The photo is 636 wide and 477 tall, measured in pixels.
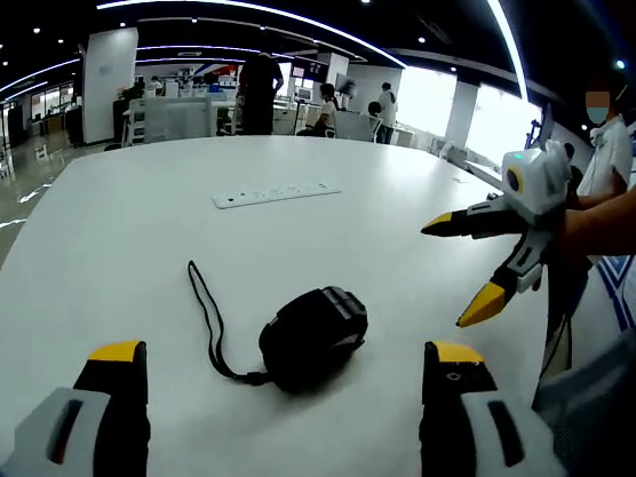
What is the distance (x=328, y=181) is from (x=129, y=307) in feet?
1.768

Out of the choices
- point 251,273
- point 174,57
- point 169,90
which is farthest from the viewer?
point 174,57

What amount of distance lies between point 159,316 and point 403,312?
0.284 metres

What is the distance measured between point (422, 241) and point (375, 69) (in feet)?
22.710

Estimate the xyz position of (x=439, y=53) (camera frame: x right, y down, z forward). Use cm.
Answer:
(244.6, -348.2, 316.6)

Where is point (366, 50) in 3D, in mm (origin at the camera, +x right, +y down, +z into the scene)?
(1410, -4874, 4857)

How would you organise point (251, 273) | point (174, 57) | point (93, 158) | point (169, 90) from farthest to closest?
1. point (174, 57)
2. point (169, 90)
3. point (93, 158)
4. point (251, 273)

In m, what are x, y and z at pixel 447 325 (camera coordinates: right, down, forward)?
(0.176, 0.116, 0.277)

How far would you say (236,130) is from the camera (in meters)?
2.848

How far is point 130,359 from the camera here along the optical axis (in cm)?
6.5

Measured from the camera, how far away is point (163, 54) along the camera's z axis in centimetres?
383.5

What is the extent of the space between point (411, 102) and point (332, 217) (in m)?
5.991

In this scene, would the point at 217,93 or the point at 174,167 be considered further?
the point at 217,93

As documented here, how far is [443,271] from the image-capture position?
15.04 inches

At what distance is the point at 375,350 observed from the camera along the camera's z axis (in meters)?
0.232

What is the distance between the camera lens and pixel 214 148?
0.730 metres

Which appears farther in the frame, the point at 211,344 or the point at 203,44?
the point at 203,44

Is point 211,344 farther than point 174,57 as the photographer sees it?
No

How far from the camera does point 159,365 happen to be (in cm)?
16.0

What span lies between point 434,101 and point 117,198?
593.5 centimetres

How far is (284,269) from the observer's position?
1.016 ft

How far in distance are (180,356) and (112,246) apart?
21.2 centimetres

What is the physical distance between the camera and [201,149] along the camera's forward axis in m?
0.701
